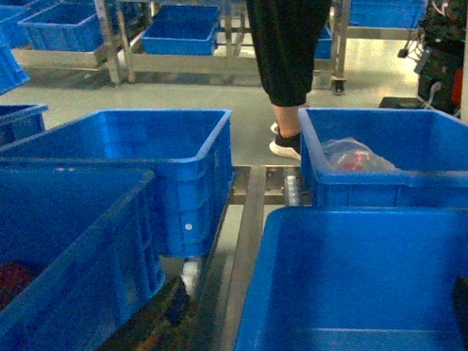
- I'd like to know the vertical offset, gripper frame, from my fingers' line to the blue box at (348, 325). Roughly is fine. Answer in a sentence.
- Moving 11 inches down aligns it.
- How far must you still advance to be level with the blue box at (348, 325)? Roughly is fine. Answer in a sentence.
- That'd be 10 inches.
